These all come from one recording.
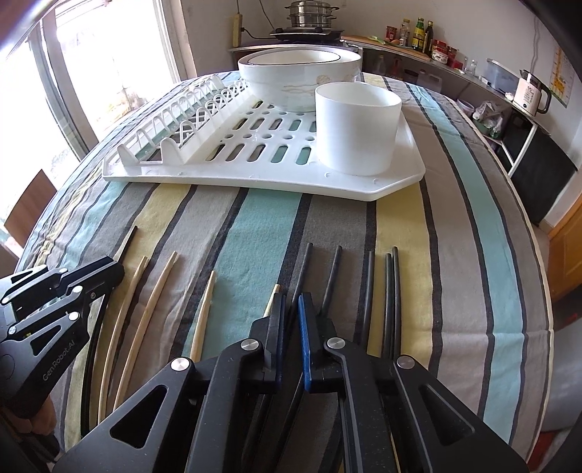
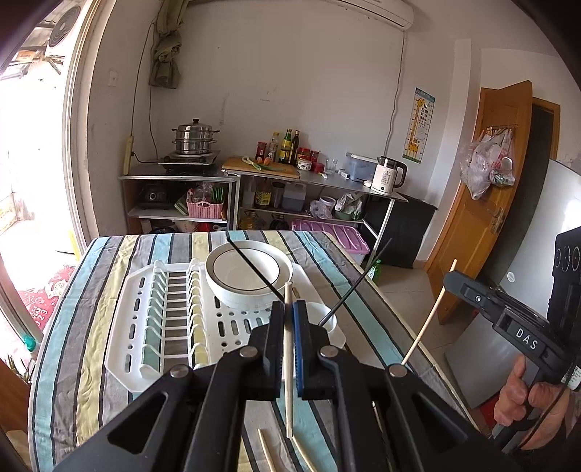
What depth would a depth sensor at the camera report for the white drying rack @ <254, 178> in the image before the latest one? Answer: around 16.3 cm
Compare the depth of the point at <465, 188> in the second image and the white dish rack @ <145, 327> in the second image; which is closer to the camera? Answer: the white dish rack @ <145, 327> in the second image
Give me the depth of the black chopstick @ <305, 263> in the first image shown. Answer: around 14.0 cm
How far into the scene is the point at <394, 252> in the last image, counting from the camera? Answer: around 189.5 cm
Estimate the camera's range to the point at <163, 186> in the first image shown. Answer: around 19.2 cm
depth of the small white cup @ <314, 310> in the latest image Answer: around 34.0 cm
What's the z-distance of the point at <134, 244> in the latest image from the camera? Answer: around 48.5 cm
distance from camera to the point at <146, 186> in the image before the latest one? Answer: around 19.6 cm
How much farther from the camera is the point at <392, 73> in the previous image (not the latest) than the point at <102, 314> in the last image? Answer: 64.2 cm
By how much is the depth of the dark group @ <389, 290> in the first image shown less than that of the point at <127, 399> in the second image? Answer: 7.0 cm
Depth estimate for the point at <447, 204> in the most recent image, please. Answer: around 165.5 cm
